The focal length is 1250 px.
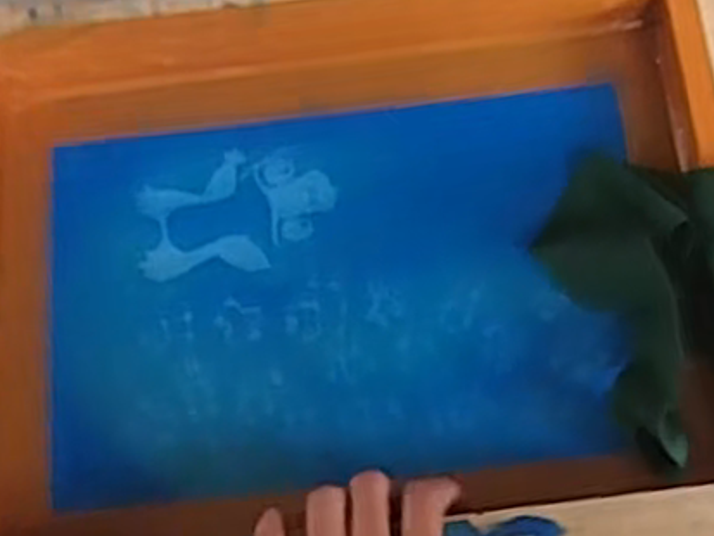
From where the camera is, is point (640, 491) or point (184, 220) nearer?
point (640, 491)

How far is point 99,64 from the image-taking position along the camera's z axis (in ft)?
2.072

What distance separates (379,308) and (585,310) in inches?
3.85

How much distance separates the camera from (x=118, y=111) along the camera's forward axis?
0.634 m

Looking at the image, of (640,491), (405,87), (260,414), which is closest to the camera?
(640,491)

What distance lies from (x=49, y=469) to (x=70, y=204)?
0.432 ft

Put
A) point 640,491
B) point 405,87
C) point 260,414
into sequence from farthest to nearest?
point 405,87 → point 260,414 → point 640,491

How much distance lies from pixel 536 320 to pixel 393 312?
0.068 meters

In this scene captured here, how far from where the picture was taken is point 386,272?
1.984ft

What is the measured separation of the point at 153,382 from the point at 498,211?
185 mm

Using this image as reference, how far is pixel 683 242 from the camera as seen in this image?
0.557 metres

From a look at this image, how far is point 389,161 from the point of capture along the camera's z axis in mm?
629

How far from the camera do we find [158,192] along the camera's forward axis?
2.071ft

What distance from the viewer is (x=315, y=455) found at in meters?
0.562

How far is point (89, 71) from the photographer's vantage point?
63.1 centimetres

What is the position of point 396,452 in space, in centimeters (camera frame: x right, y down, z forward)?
(1.8, 8.2, 55.8)

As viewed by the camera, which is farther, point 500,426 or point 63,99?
point 63,99

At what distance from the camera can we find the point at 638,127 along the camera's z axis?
63.0 cm

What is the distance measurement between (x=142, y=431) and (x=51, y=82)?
0.596 ft

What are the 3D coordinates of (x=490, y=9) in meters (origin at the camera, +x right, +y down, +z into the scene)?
(0.068, -0.132, 0.633)

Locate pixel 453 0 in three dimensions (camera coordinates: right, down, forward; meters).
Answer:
(0.049, -0.136, 0.632)

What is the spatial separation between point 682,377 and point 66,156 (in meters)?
0.318

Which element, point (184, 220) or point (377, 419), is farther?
point (184, 220)
